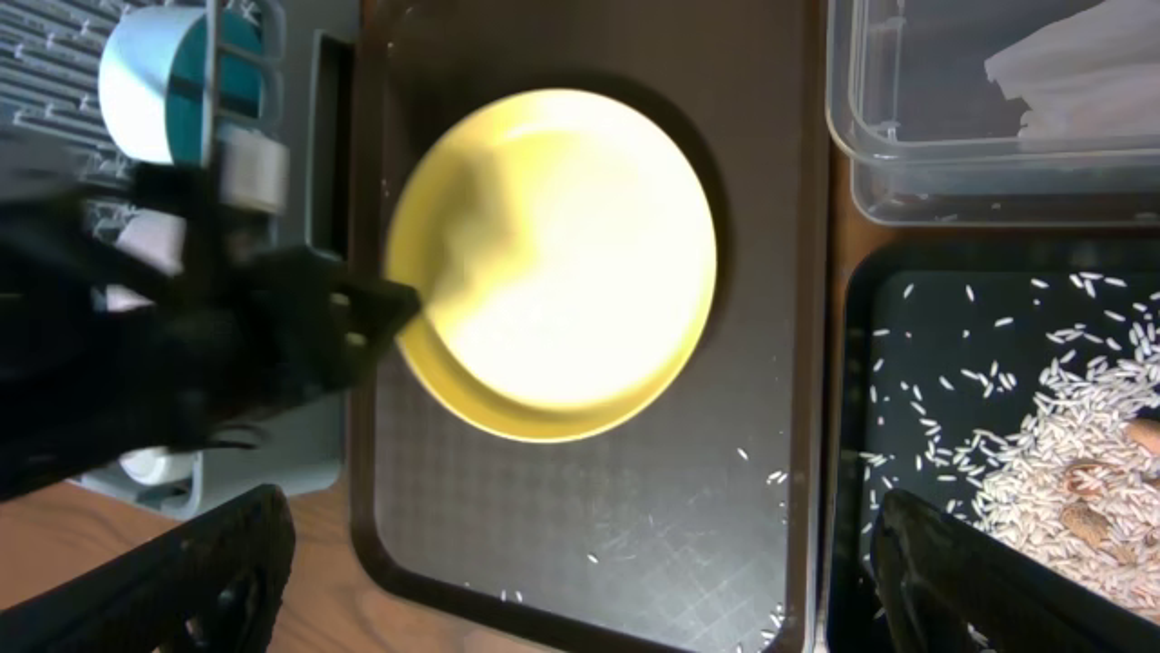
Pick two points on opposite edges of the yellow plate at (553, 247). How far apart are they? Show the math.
Real span ~ 19.9 cm
Edge pixels: (520, 95), (584, 436)
Apparent span = sqrt((584 - 520)**2 + (436 - 95)**2) = 347 px
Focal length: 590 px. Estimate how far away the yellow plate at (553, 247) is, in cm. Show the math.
Distance = focal length * real span / apparent span = 590 * 19.9 / 347 = 33.8 cm
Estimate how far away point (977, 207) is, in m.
0.24
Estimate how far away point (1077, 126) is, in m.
0.20
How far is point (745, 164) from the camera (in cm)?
29.2
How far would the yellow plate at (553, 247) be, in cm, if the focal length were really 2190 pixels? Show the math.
Distance = focal length * real span / apparent span = 2190 * 19.9 / 347 = 125.6 cm
